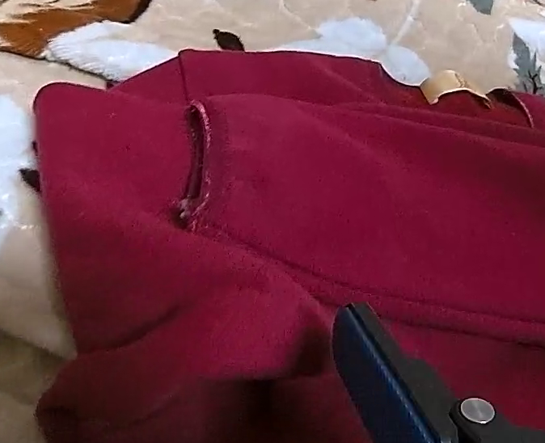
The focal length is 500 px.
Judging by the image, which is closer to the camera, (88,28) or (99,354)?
(99,354)

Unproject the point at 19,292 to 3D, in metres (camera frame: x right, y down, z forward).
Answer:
(-0.085, 0.026, 0.153)

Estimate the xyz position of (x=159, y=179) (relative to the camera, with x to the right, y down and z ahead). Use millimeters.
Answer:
(-38, -14, 166)

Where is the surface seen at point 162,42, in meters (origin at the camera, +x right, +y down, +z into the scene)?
(-0.056, -0.095, 0.248)

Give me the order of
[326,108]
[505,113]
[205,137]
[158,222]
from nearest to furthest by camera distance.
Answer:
[158,222] → [205,137] → [326,108] → [505,113]

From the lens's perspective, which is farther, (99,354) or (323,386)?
(323,386)

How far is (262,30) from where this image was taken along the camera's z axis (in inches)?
11.44

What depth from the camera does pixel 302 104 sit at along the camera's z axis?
0.684ft

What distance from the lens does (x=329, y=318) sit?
15.3 cm

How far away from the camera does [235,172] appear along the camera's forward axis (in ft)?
0.554

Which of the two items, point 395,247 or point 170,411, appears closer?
point 170,411

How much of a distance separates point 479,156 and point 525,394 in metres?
0.114

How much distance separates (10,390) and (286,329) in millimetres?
87

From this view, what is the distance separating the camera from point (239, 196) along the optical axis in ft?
0.535

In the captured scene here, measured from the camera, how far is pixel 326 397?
0.150 m

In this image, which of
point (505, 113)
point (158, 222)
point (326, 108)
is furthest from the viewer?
point (505, 113)

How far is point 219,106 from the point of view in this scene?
0.189 meters

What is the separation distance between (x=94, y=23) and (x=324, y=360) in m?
0.206

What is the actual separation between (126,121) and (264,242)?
2.86 inches

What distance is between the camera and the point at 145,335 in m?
0.124

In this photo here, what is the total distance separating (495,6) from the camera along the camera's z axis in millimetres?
339

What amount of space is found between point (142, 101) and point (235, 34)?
0.385 feet

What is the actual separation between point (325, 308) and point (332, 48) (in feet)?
0.634
